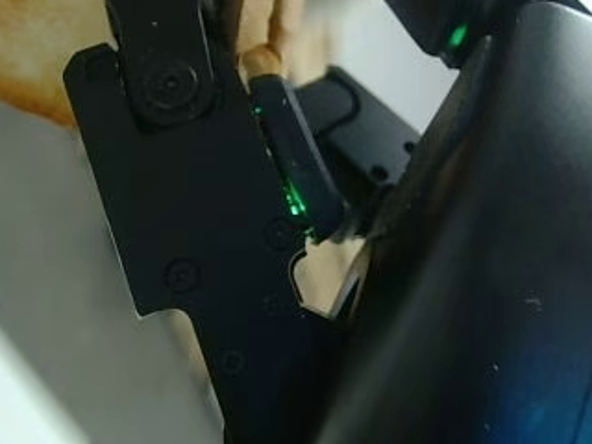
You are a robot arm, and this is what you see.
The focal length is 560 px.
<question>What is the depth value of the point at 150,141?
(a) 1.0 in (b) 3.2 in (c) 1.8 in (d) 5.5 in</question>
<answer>b</answer>
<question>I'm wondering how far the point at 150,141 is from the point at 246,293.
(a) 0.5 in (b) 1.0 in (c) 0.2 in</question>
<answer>b</answer>
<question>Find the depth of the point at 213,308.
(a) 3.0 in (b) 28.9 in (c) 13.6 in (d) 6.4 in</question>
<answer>a</answer>
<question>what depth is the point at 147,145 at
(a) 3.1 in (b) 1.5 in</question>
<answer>a</answer>
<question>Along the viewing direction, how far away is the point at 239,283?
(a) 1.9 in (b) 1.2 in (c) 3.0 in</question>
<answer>c</answer>
